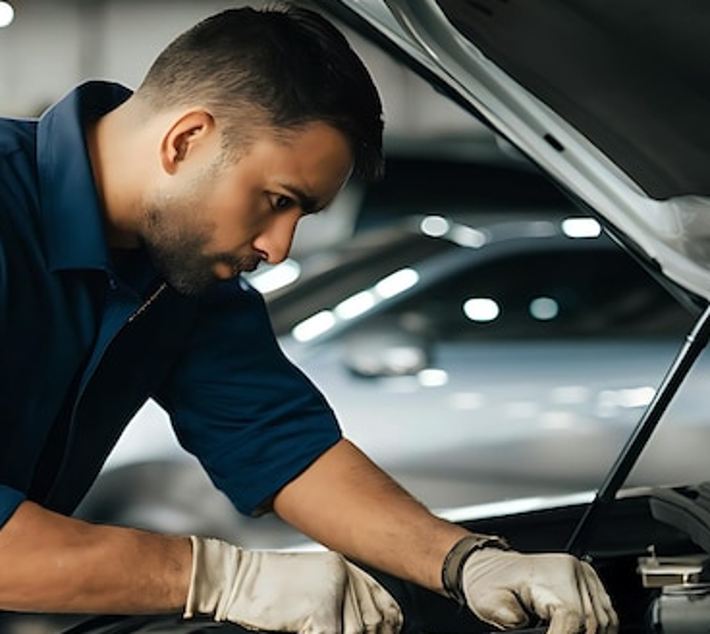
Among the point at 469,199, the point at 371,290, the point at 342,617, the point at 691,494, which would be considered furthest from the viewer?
the point at 469,199

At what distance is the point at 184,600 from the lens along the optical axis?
165 cm

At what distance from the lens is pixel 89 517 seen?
3.83 meters

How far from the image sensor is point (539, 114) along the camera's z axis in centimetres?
179

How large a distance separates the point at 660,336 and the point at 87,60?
397 inches

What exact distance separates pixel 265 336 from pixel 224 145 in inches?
18.8

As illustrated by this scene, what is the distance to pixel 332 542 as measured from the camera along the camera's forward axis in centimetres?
199

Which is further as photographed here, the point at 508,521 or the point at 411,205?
the point at 411,205

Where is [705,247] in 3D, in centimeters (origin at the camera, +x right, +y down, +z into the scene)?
(43, -8, 188)

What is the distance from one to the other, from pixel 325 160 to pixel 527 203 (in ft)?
13.6

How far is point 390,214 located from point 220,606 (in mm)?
4212

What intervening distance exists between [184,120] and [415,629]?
27.0 inches

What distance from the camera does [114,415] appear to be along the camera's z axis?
1.94m

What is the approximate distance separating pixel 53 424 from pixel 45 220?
257mm

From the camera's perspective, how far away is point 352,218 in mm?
6005

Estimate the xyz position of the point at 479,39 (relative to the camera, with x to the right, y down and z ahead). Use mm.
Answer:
(136, -305, 1686)

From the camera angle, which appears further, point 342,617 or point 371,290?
point 371,290

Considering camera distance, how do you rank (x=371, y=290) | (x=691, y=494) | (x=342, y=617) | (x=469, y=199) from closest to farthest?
(x=342, y=617)
(x=691, y=494)
(x=371, y=290)
(x=469, y=199)

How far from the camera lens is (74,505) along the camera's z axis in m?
1.96

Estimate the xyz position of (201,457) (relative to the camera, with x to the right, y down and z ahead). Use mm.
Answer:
(-217, 199, 2119)

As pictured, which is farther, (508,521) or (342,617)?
(508,521)

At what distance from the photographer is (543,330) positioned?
4.30 metres

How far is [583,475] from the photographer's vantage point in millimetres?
3997
